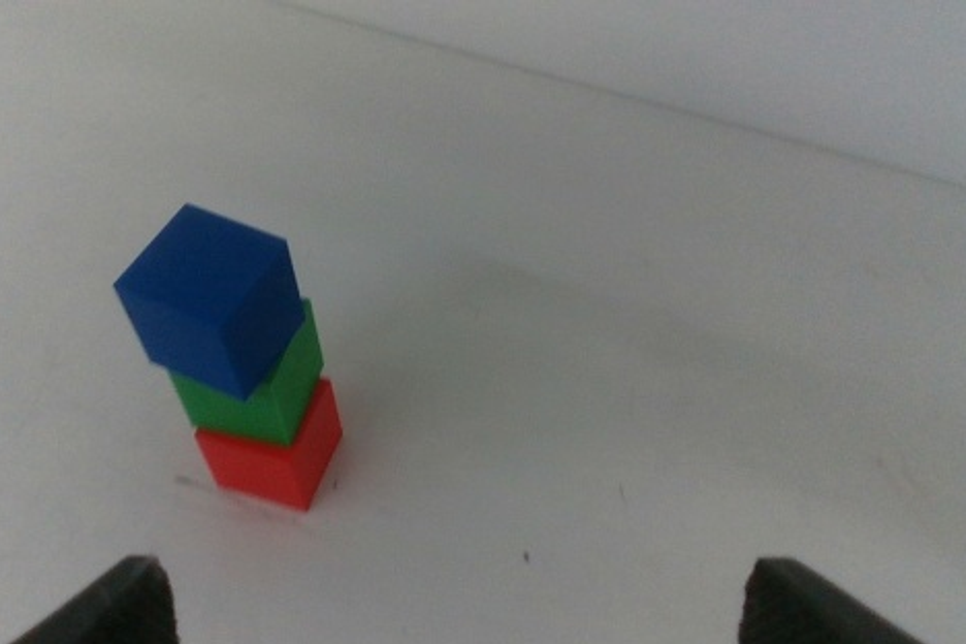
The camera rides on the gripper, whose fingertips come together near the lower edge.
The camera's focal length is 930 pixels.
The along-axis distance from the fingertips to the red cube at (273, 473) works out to 298 millimeters.
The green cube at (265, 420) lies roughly 303 millimeters from the fingertips.
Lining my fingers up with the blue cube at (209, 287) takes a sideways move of 83 millimeters left.
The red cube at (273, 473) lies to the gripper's left.
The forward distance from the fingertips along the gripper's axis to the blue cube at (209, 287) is 249 millimeters.
